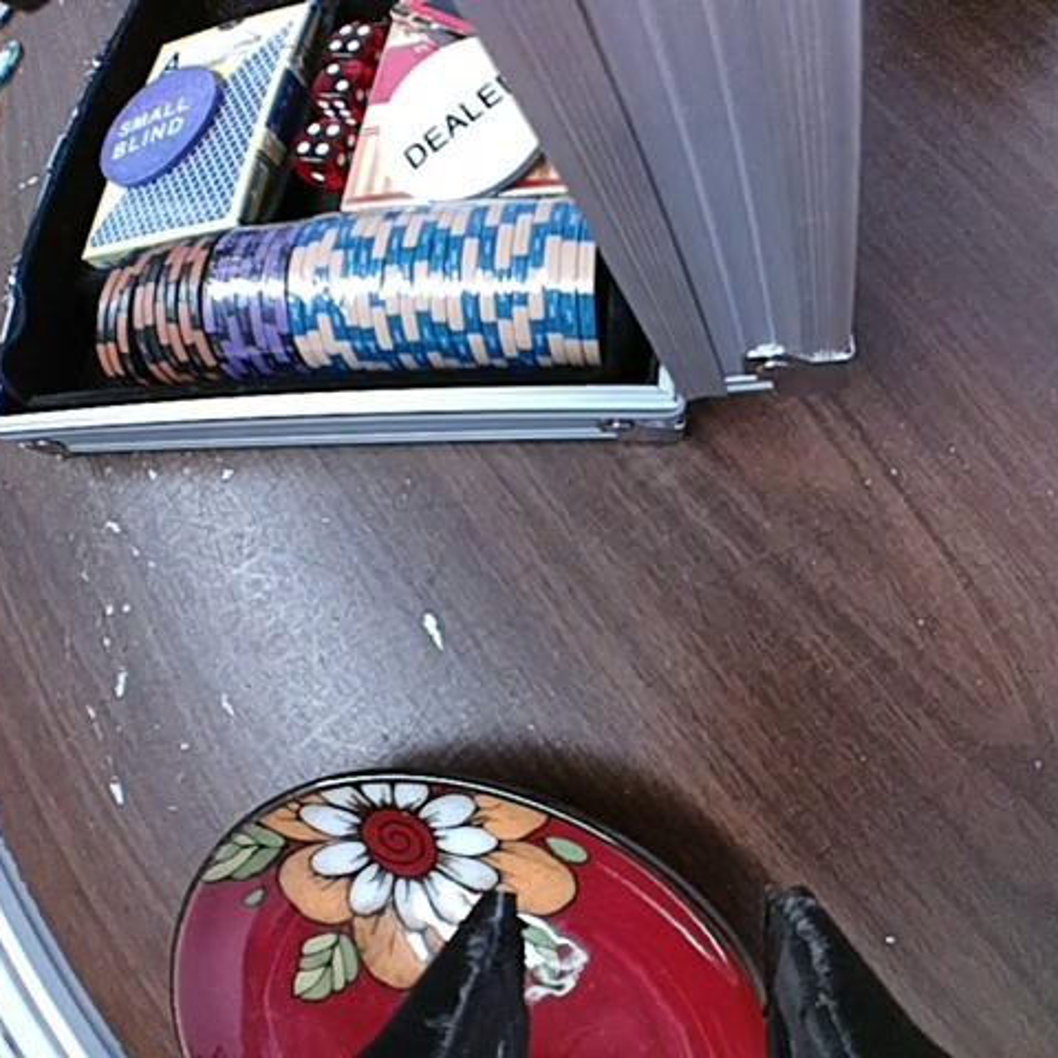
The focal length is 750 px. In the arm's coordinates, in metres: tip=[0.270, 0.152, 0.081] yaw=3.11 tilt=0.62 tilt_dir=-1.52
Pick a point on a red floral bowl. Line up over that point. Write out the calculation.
Red floral bowl: at (329, 898)
Spot straight below the gripper: (664, 825)
Offset right in the picture ≈ -0.082 m
Offset up in the picture ≈ -0.022 m
Picture right, in the arm's axes = (cos(yaw), sin(yaw)) = (cos(3.11), sin(3.11)) = (-1.000, 0.032)
Picture up, in the arm's axes = (-sin(yaw), cos(yaw)) = (-0.032, -1.000)
Move = offset right · picture right + offset up · picture up = -0.082 · (-1.000, 0.032) + (-0.022) · (-0.032, -1.000) = (0.083, 0.019) m
New position = tip + move = (0.270, 0.152) + (0.083, 0.019) = (0.353, 0.171) m
Length of the move = √(0.083² + 0.019²) = 0.085 m
Already lined up (within 0.02 m)? 0.085 ≥ 0.02, so no
